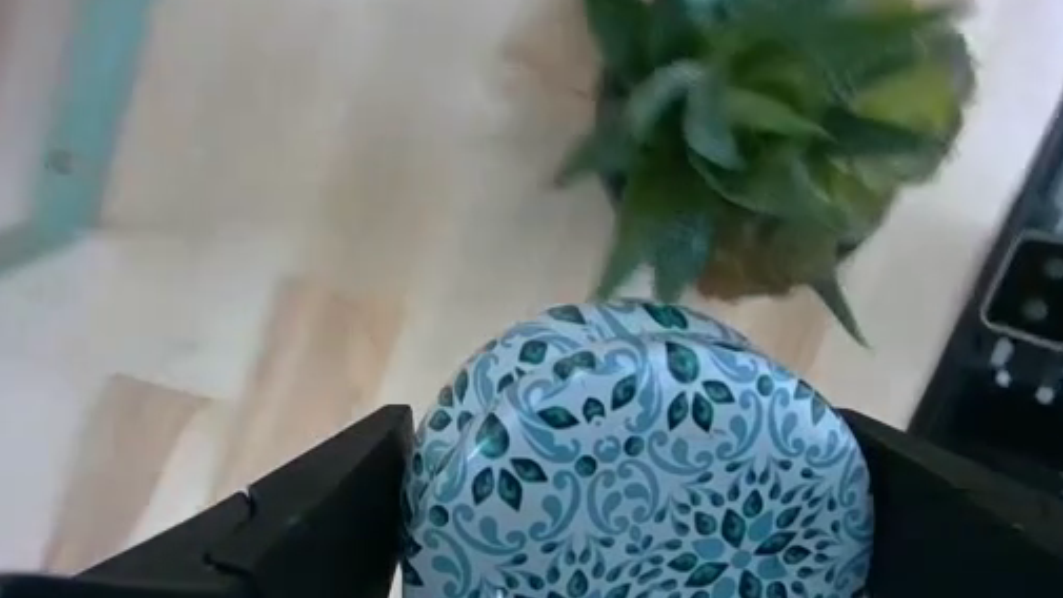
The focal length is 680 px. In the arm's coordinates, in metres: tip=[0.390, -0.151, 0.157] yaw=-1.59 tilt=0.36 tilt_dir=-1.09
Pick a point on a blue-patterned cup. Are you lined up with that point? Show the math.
Blue-patterned cup: at (634, 502)
Going straight down, the gripper lands at: (622, 438)
Error right in the image ≈ -0.011 m
Error up in the image ≈ 0.004 m
Image right, in the arm's axes = (cos(yaw), sin(yaw)) = (cos(-1.59), sin(-1.59)) = (-0.019, -1.000)
Image up, in the arm's axes = (-sin(yaw), cos(yaw)) = (1.000, -0.019)
Move = error right · image right + error up · image up = -0.011 · (-0.019, -1.000) + 0.004 · (1.000, -0.019) = (0.004, 0.011) m
Goal = tip + move = (0.390, -0.151) + (0.004, 0.011) = (0.394, -0.140) m
Distance to move = √(0.004² + 0.011²) = 0.012 m
Lined up (within 0.02 m)? 0.012 < 0.02, so yes
